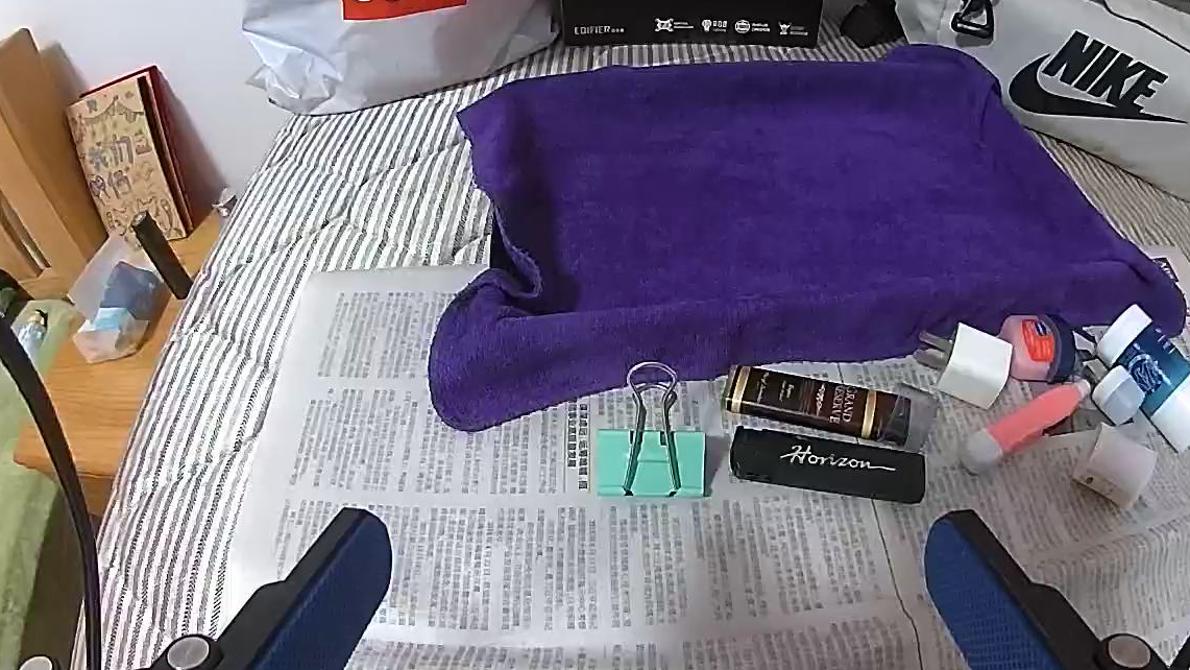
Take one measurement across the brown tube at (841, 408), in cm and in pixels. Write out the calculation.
Physical span ≈ 8.1 cm
Endpoints: (727, 385), (914, 423)
Span in the image = √((914 − 727)² + (423 − 385)²) = 191 px
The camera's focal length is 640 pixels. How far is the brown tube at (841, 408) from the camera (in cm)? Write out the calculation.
Distance = focal length × physical span ÷ span in the image = 640 × 8.1 ÷ 191 = 27.1 cm
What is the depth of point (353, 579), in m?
0.09
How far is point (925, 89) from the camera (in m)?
0.40
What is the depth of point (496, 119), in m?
0.35
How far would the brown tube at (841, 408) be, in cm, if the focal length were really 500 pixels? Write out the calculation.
Distance = focal length × physical span ÷ span in the image = 500 × 8.1 ÷ 191 = 21.2 cm
